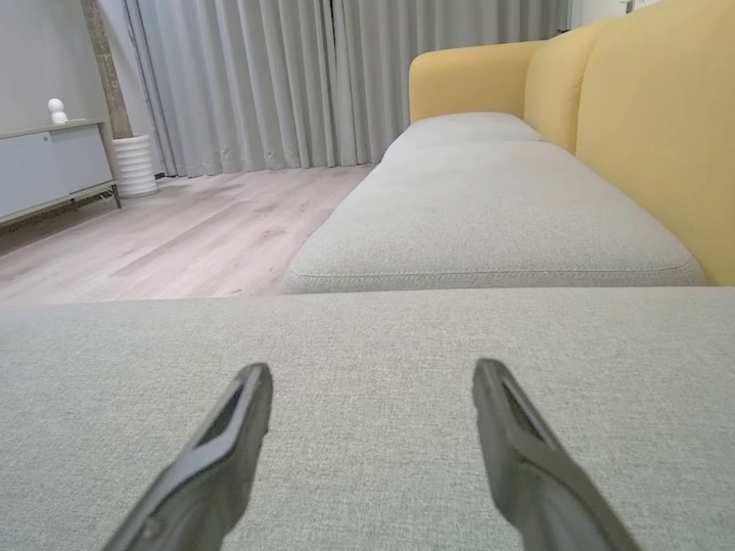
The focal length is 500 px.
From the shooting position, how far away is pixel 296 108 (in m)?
3.795

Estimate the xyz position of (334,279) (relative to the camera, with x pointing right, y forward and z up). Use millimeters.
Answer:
(-44, 678, -6)

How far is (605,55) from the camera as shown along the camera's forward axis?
4.253 feet

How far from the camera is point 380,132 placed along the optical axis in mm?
3773

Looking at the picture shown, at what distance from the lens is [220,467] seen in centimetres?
7.8

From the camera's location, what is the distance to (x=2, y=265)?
2119mm

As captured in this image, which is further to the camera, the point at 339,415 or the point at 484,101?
the point at 484,101

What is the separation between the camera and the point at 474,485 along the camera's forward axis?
229mm

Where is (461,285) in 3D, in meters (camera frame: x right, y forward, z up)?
(0.121, 0.652, -0.014)

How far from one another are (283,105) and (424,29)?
3.611 ft

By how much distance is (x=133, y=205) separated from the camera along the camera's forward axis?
3.078m

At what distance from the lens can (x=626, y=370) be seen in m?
0.311

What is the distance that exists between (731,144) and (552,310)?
0.420m

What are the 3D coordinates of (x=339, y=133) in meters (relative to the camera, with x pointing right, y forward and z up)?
(-0.203, 3.815, 1.024)

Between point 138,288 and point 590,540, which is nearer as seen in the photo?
point 590,540

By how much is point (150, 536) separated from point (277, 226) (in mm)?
2299

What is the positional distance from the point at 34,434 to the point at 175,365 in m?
0.097

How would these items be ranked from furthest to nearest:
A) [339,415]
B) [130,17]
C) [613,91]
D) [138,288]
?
[130,17] → [138,288] → [613,91] → [339,415]

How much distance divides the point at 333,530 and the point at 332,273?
486 mm

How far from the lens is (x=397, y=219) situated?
30.84 inches

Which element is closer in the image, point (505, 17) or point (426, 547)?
point (426, 547)

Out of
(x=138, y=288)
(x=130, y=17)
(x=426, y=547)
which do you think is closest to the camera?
(x=426, y=547)

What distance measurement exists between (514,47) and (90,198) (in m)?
2.654
